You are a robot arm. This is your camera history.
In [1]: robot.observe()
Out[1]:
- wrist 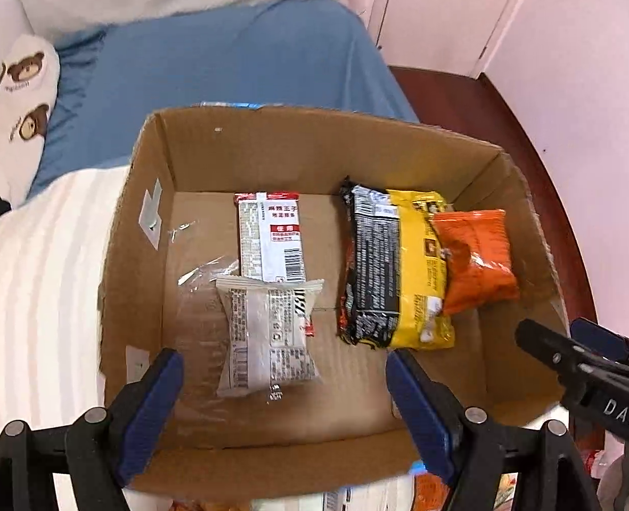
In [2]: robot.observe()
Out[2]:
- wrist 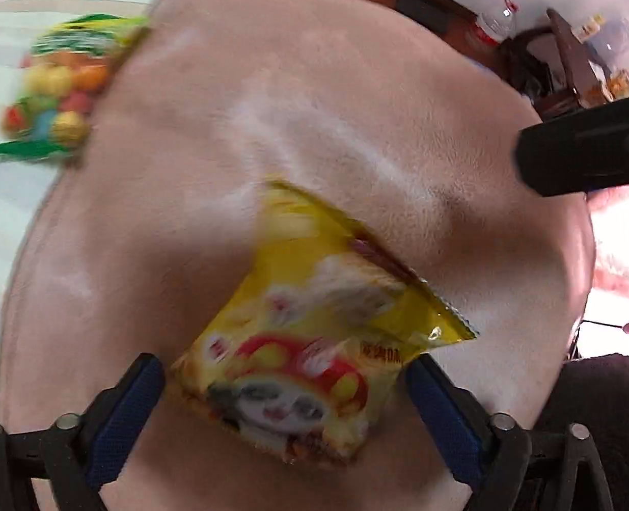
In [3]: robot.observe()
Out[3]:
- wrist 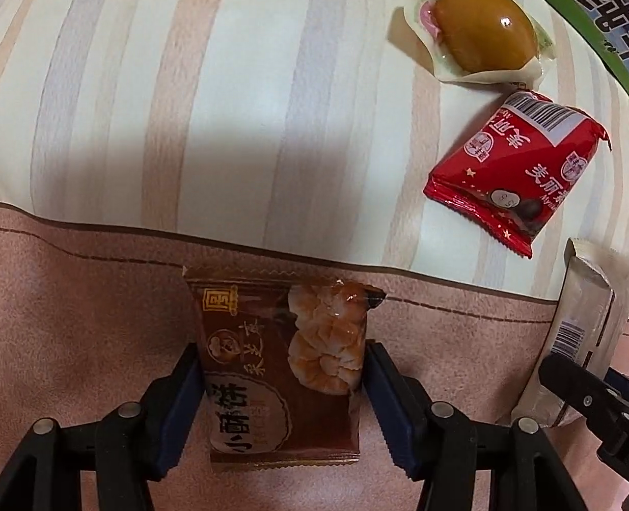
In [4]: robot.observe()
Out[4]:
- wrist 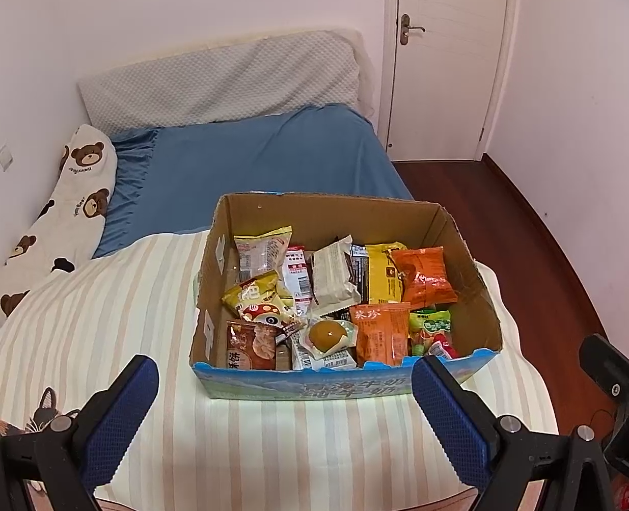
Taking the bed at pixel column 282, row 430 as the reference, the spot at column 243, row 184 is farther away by 789 mm.
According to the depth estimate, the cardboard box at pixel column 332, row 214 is 439 mm from the camera.
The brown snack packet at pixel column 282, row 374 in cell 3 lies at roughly 100 mm from the camera.
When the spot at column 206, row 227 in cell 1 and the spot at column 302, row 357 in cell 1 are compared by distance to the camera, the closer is the spot at column 302, row 357 in cell 1.
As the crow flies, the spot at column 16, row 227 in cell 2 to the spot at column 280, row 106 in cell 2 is 125 mm.
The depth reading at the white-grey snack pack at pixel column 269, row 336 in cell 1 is 215 mm.
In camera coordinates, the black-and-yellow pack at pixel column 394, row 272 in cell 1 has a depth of 258 mm.
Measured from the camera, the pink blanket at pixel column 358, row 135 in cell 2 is 124 mm away.
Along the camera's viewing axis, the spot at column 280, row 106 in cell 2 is 118 mm out.
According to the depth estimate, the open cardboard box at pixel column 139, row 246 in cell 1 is 187 mm from the camera.
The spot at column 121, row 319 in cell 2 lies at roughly 103 mm from the camera.
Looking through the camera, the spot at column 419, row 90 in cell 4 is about 1571 mm away.
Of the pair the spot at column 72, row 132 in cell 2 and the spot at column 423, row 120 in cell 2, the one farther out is the spot at column 423, row 120 in cell 2.
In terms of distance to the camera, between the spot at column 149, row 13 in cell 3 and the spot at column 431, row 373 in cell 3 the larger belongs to the spot at column 431, row 373 in cell 3.
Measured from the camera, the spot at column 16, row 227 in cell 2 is 88 mm away.
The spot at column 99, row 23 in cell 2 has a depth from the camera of 95 mm.
